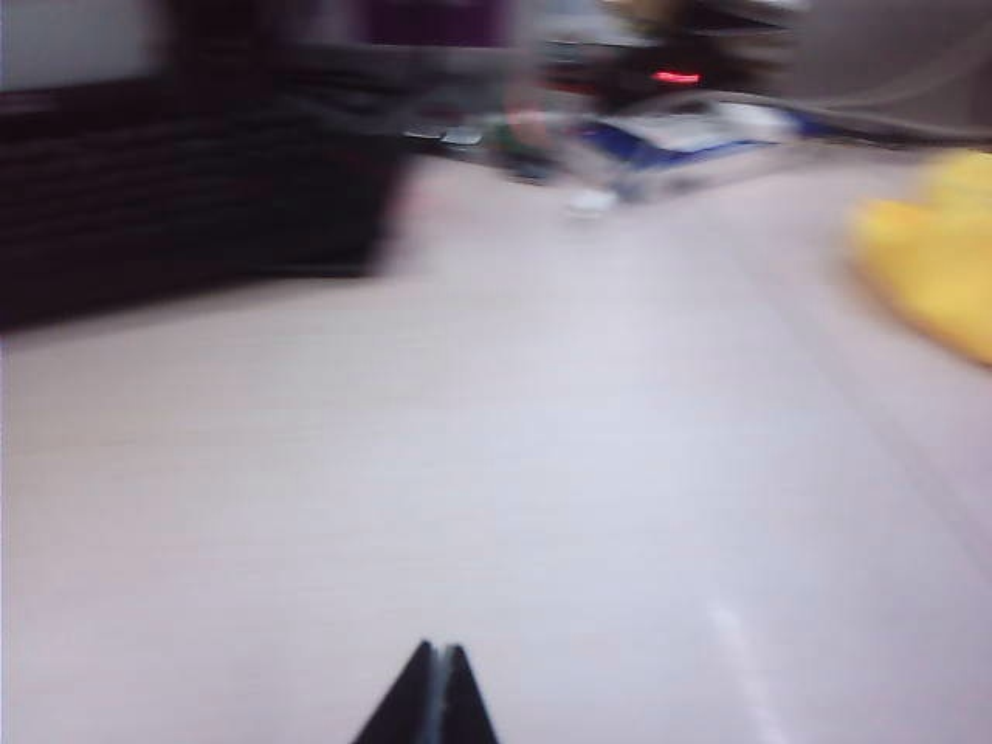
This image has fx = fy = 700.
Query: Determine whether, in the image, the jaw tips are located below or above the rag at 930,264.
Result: Below
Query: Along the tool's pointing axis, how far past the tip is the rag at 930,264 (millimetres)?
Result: 295
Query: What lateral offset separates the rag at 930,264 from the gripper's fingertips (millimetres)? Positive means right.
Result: +231
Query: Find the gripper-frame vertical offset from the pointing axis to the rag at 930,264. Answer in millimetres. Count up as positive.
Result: -52
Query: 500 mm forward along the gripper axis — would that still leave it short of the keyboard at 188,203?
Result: No
